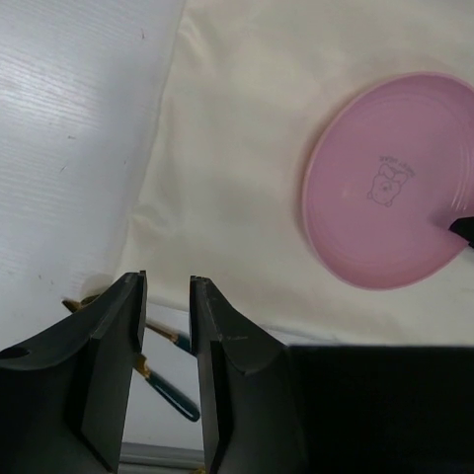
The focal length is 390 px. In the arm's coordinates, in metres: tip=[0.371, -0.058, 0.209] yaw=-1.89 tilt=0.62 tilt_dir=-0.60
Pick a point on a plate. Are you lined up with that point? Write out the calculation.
Plate: pixel (403, 165)
Going straight down, the gripper lands at: (130, 196)
Gap right in the picture ~ 0.256 m
Gap up in the picture ~ 0.025 m
Picture right, in the arm's axes = (cos(yaw), sin(yaw)) = (cos(-1.89), sin(-1.89)) = (-0.314, -0.949)
Picture up, in the arm's axes = (-sin(yaw), cos(yaw)) = (0.949, -0.314)
Move = gap right * picture right + gap up * picture up = 0.256 * (-0.314, -0.949) + 0.025 * (0.949, -0.314) = (-0.057, -0.251) m
New position = tip + move = (0.371, -0.058) + (-0.057, -0.251) = (0.314, -0.309) m
Distance to move = sqrt((-0.057)**2 + (-0.251)**2) = 0.257 m
Lined up (within 0.02 m)? 0.257 >= 0.02, so no
